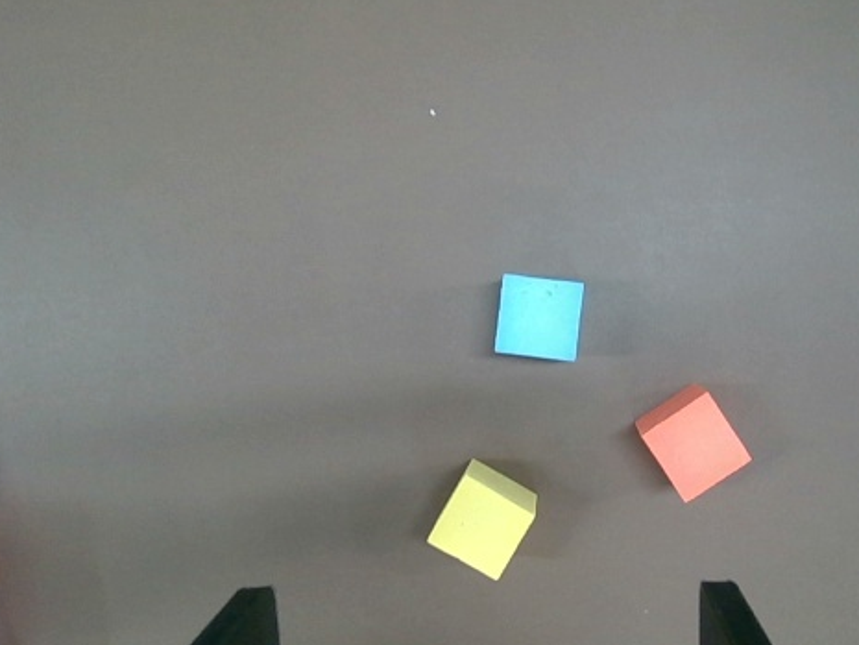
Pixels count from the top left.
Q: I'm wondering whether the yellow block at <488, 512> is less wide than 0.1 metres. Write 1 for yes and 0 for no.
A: 1
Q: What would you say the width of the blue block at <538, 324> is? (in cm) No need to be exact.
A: Close to 6 centimetres.
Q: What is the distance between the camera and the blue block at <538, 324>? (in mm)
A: Roughly 534 millimetres.
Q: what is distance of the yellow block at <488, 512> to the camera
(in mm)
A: It's about 540 millimetres away.
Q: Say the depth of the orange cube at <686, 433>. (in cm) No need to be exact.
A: 54 centimetres, roughly.
